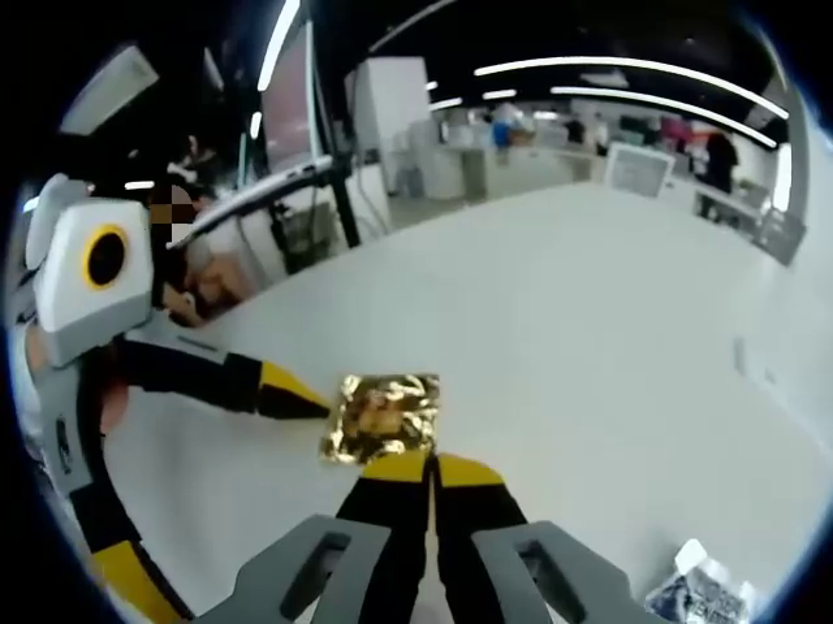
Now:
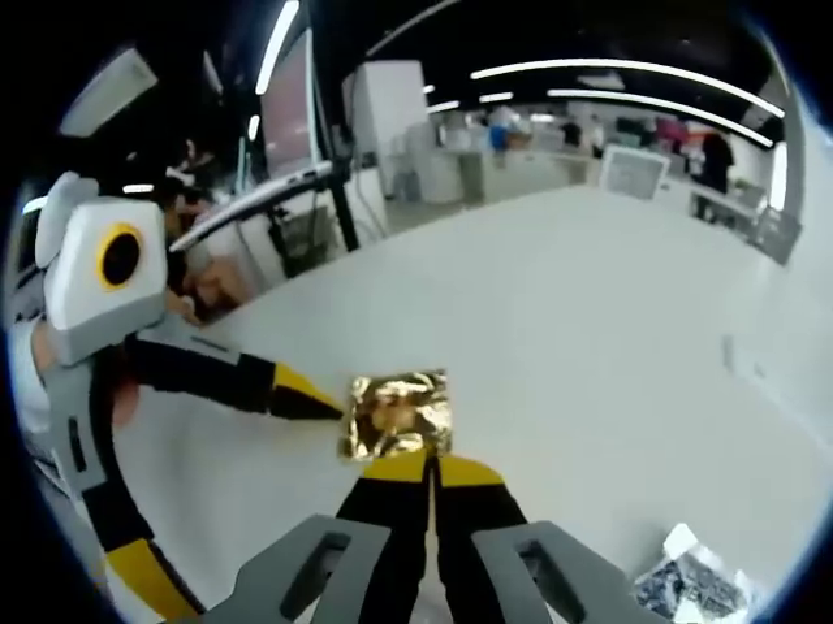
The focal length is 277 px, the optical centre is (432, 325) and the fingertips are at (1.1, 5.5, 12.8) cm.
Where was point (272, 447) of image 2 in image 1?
[263, 448]
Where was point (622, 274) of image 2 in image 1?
[630, 274]
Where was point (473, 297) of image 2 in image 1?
[475, 295]
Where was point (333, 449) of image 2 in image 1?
[316, 448]
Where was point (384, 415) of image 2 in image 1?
[372, 417]
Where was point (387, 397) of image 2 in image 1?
[377, 399]
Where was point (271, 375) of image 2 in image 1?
[258, 373]
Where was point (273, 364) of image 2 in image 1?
[260, 363]
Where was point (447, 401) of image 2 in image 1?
[437, 408]
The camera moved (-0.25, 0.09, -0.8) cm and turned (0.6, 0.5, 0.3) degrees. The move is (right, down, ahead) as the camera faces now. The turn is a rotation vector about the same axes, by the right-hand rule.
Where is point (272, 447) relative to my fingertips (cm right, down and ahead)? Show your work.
Same point in image 1: (263, 448)
Lens distortion: too large to triangulate
Depth by eye ≈ 14.2 cm
Right of the camera ≈ -10.2 cm
Down from the camera ≈ 7.8 cm
From the fingertips = (right, down, depth) - fingertips = (-10.2, 7.8, 14.2) - (1.1, 5.5, 12.8) = (-11.3, 2.3, 1.4) cm
If I closed now, would that point be between the fingertips? no
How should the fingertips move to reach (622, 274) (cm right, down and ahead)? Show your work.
Same point in image 1: (630, 274)
Lens distortion: too large to triangulate
Depth by eye ≈ 24.8 cm
Right of the camera ≈ 20.8 cm
Down from the camera ≈ -5.5 cm
From the fingertips = (right, down, depth) - fingertips = (20.8, -5.5, 24.8) - (1.1, 5.5, 12.8) = (19.7, -11.0, 12.0) cm
If I closed now, would that point be between the fingertips? no
